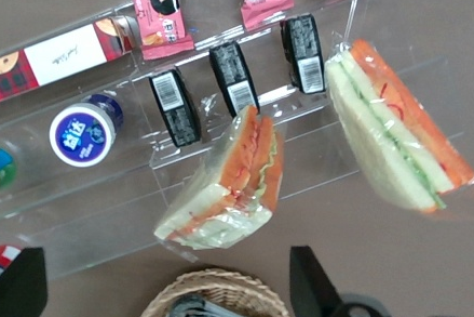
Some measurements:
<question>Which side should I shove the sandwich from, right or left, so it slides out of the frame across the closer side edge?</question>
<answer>Left.</answer>
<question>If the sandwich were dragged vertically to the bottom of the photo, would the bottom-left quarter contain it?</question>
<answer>No.</answer>
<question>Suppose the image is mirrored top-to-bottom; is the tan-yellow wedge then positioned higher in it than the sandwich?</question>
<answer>Yes.</answer>
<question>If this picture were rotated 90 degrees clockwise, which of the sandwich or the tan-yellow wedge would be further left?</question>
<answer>The tan-yellow wedge.</answer>
